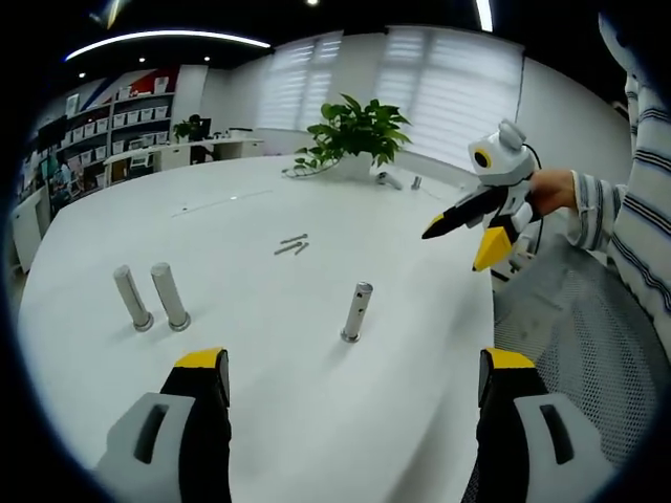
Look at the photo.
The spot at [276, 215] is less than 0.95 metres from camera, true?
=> yes
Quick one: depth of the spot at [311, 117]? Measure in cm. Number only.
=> 268.9
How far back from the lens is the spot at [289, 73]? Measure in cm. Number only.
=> 259.1
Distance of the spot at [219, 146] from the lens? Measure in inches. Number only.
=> 111.5
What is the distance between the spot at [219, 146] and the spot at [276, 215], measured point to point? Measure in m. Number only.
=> 3.559
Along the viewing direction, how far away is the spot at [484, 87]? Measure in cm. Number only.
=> 149.3
